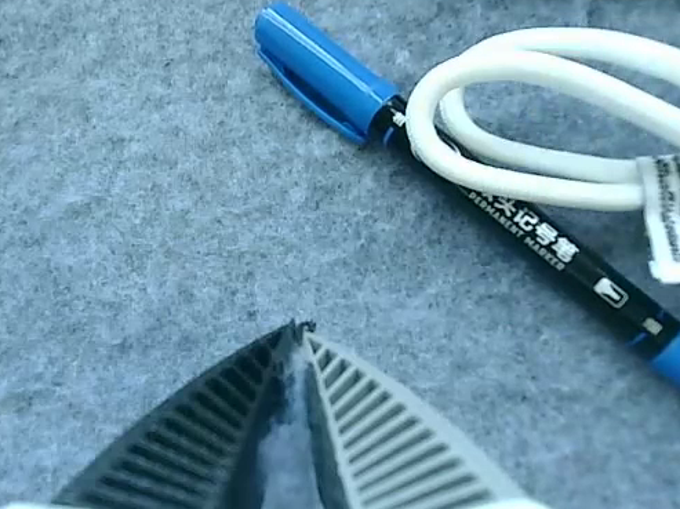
the marker at (509, 222) or the surface at (119, 461) nearer to camera
A) the marker at (509, 222) B) the surface at (119, 461)
B) the surface at (119, 461)
How far is the surface at (251, 226) from me, looking through this camera?
A) 8.7 centimeters B) 15.0 centimeters C) 5.1 centimeters D) 2.9 centimeters
B) 15.0 centimeters
Checking: how far is the surface at (564, 2) from my camera right now?
A) 14.8 centimeters B) 29.3 centimeters C) 57.8 centimeters
A) 14.8 centimeters
If I'm looking through this camera, how far away is the surface at (464, 225)?
A) 14.3 centimeters B) 9.3 centimeters
A) 14.3 centimeters
